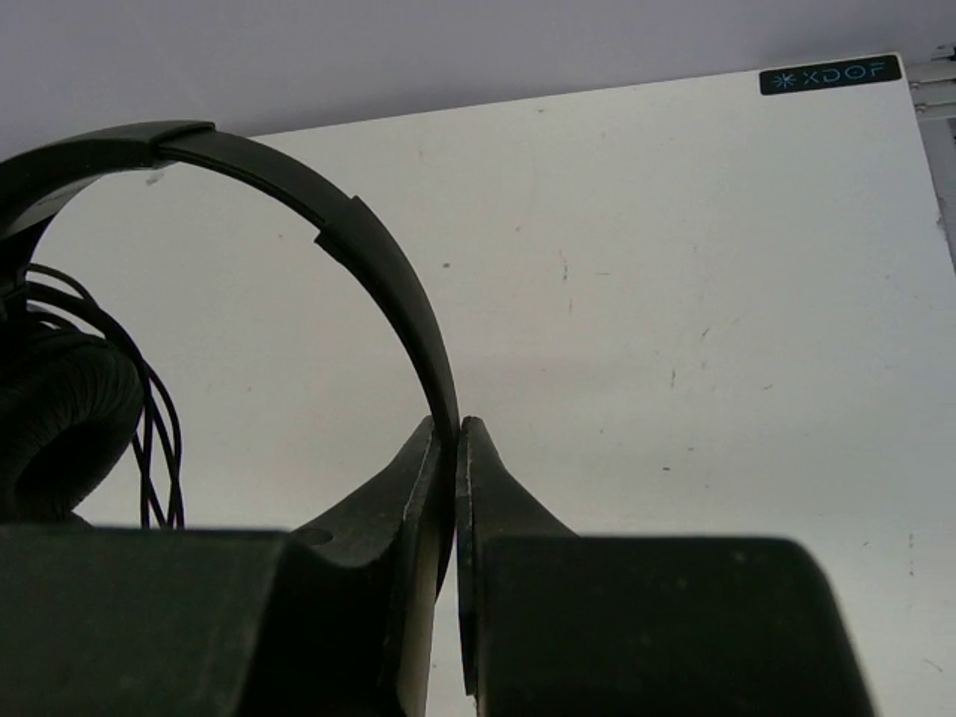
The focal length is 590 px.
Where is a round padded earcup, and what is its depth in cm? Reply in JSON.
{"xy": [70, 392], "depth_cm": 15.0}
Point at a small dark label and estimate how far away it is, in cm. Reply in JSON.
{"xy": [864, 70], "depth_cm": 51.4}
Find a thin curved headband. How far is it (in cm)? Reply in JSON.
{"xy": [45, 178], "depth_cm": 11.0}
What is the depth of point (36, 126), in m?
0.784
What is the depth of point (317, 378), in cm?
52.2
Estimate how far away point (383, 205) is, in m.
0.605
